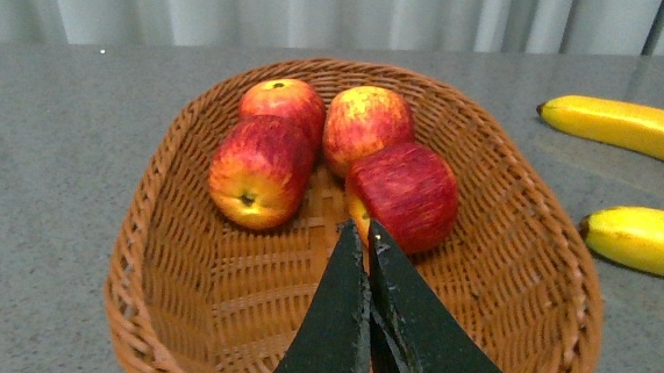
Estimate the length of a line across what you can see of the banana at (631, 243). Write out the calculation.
Real size ≈ 4.0 cm
Opposite edges: (628, 266), (638, 207)
Size in the image = √((638 − 628)² + (266 − 207)²) = 60 px
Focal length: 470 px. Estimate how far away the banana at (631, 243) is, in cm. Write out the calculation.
Distance = focal length × real size / size in the image = 470 × 4.0 / 60 = 31.3 cm
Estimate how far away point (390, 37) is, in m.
0.659
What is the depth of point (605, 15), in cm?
63.3
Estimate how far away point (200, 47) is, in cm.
64.6
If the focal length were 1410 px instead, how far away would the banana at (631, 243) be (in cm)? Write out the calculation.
Distance = focal length × real size / size in the image = 1410 × 4.0 / 60 = 94.0 cm
